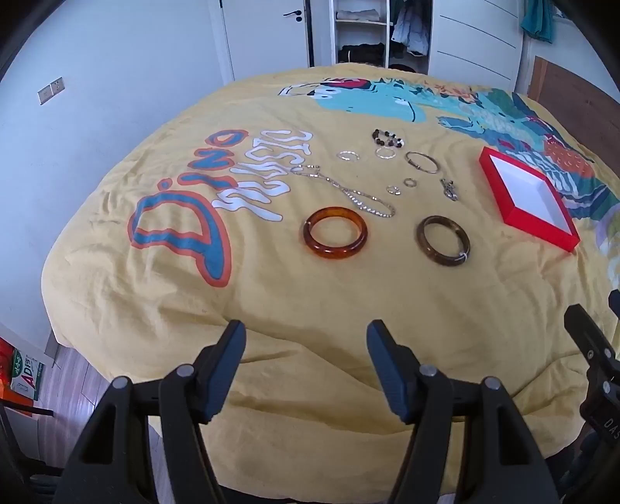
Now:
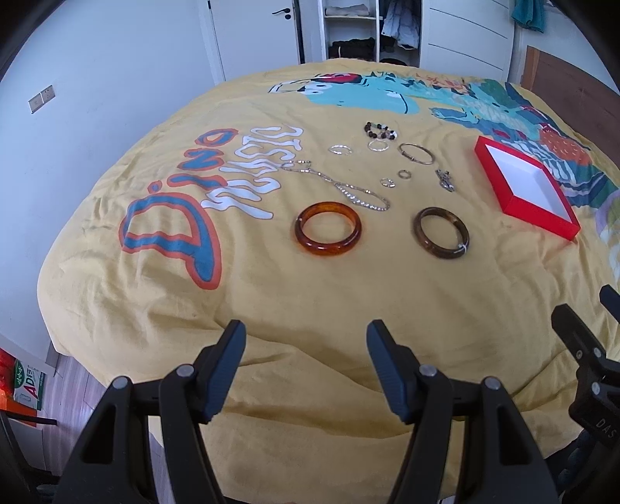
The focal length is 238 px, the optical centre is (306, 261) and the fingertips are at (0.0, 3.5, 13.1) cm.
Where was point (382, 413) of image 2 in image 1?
[383, 411]
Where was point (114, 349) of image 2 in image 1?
[121, 342]
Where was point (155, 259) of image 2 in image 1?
[165, 256]
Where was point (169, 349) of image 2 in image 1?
[179, 343]
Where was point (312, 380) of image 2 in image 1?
[318, 377]
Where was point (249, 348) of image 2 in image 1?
[255, 346]
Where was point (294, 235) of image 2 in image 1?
[302, 238]
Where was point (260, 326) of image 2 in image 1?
[268, 324]
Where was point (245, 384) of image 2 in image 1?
[253, 379]
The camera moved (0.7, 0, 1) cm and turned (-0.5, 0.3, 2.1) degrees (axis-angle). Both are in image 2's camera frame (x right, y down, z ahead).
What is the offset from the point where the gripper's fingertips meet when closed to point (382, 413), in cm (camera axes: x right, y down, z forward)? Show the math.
In image 1: (383, 411)
Lens distortion: too large to triangulate
Estimated depth ~ 14.9 cm
Right of the camera ~ 5.8 cm
Down from the camera ~ 11.6 cm
Offset = (right, down, depth) - fingertips = (5.8, 11.6, 14.9) - (0.0, 3.5, 13.1) = (5.8, 8.1, 1.8) cm
Between the fingers? no
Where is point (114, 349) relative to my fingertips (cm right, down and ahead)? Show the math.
In image 1: (121, 342)
Lens distortion: too large to triangulate
Estimated depth ~ 18.5 cm
Right of the camera ~ -21.1 cm
Down from the camera ~ 9.7 cm
Offset = (right, down, depth) - fingertips = (-21.1, 9.7, 18.5) - (0.0, 3.5, 13.1) = (-21.1, 6.2, 5.4) cm
Between the fingers? no
